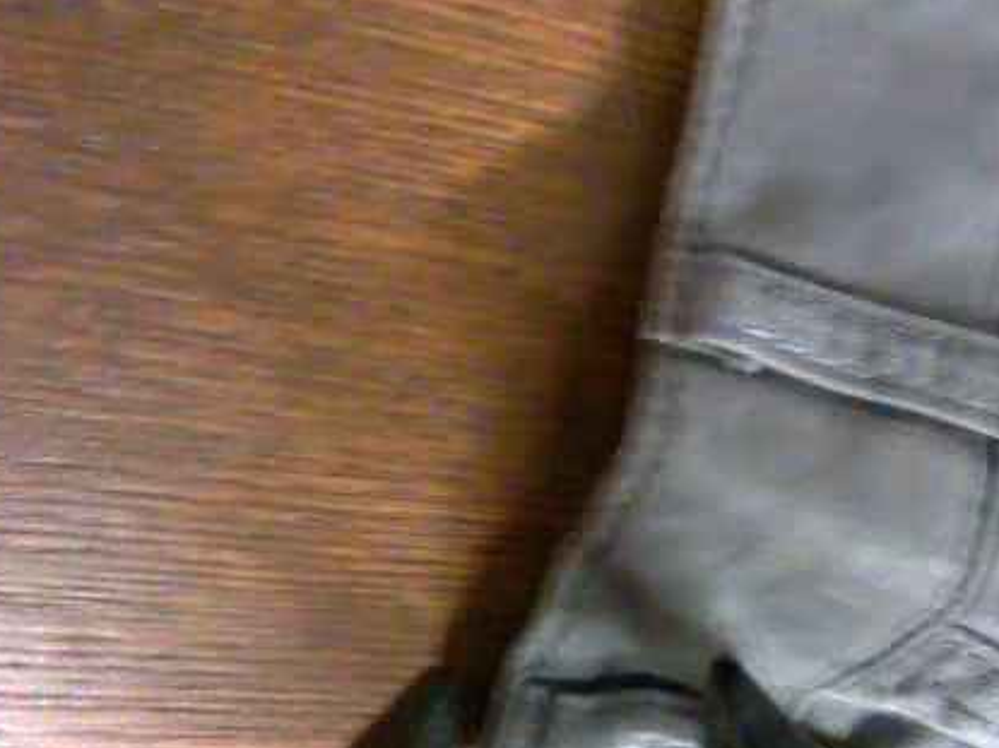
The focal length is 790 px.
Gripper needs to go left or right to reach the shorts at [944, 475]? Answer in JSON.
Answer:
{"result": "right"}
